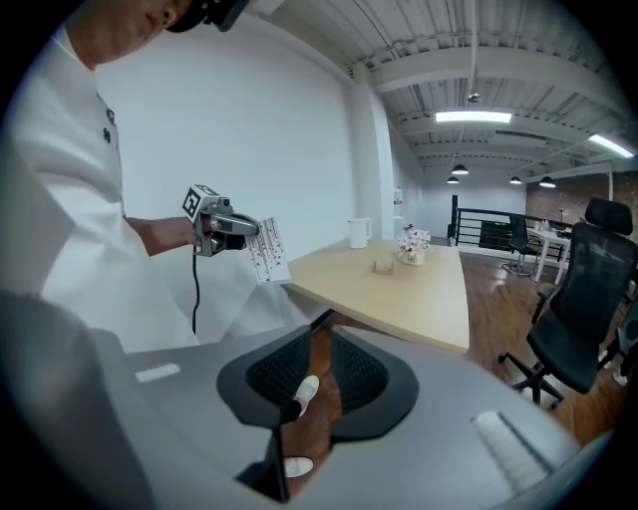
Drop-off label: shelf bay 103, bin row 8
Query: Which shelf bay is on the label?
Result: The label says shelf bay 103.
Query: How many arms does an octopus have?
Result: Eight arms.
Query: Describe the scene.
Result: A person in a white top holds a gripper device with a patterned, card-like item beside a light wood table. Behind them is an open office with white walls, black chairs, a black railing and ceiling lights.
Query: What's the depth of the card at pixel (268, 249) in this frame? A rough figure will do.
Result: It's about 30 cm away.
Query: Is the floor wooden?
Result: Yes, it looks like wood.
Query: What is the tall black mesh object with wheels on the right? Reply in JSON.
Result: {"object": "office chair"}
